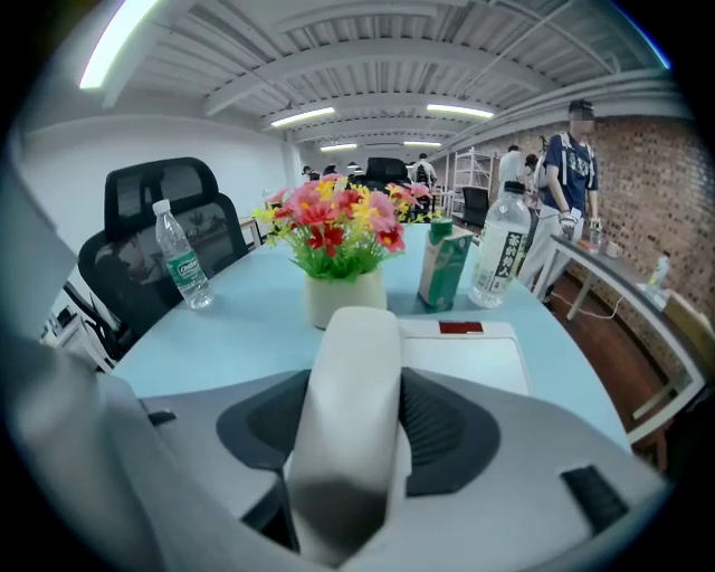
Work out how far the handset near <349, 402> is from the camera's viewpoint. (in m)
0.09 m
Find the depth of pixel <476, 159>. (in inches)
123 in
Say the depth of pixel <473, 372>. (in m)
0.10 m
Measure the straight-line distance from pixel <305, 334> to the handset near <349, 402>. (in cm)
15 cm
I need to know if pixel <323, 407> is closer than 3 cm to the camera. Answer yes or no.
no
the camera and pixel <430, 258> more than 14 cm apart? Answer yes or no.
yes
